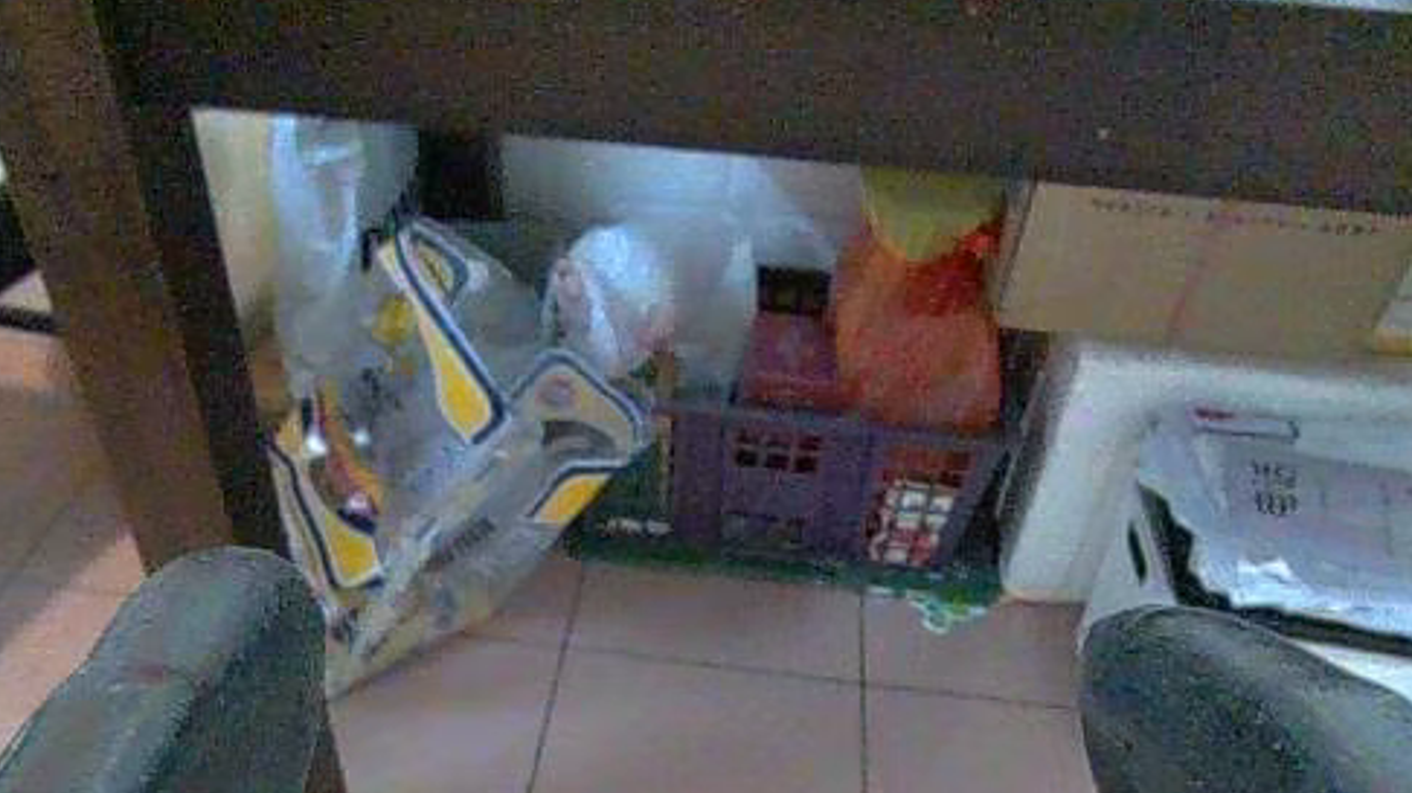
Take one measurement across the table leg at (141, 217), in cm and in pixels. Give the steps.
Actual size ~ 8.0 cm
Edges: (32, 255), (208, 194)
Size in pixels = sqrt((208 - 32)**2 + (255 - 194)**2) = 186 px
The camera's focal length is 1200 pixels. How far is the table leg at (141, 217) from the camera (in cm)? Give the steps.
Depth = focal length * actual size / size in pixels = 1200 * 8.0 / 186 = 51.6 cm
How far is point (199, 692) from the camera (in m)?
0.074
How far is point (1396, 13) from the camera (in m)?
0.387
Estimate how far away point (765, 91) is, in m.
0.433
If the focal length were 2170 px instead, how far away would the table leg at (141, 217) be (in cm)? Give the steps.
Depth = focal length * actual size / size in pixels = 2170 * 8.0 / 186 = 93.3 cm
